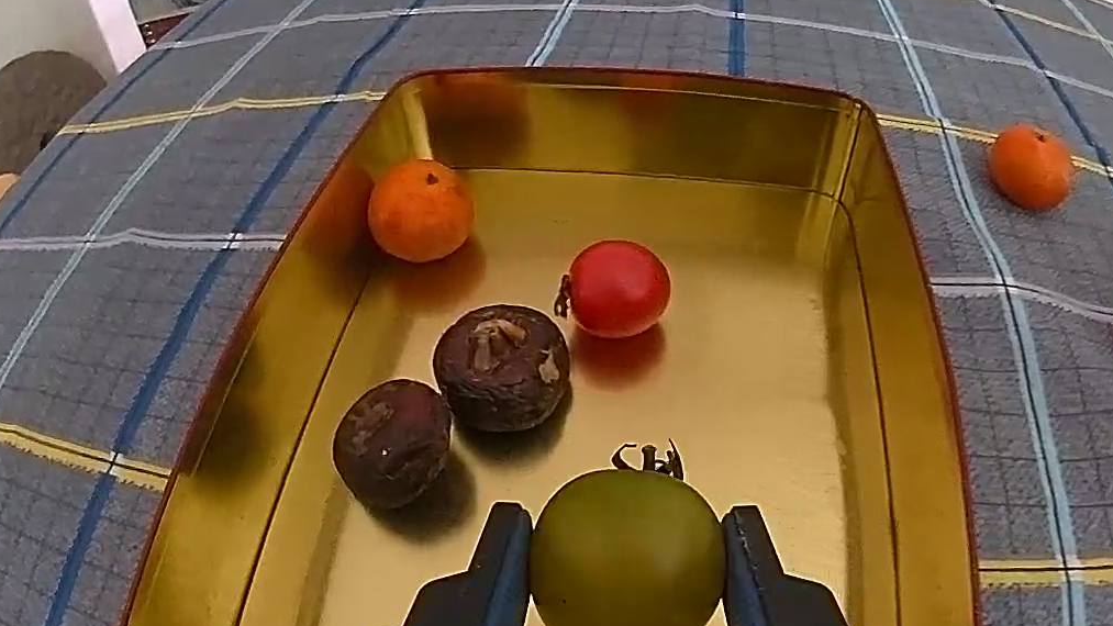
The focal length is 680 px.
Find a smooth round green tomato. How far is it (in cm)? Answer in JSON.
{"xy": [627, 565], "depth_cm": 10.1}
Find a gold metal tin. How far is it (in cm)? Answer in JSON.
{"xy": [892, 218], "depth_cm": 19.0}
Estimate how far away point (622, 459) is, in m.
0.181
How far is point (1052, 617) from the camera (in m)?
0.151
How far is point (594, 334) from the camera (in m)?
0.202
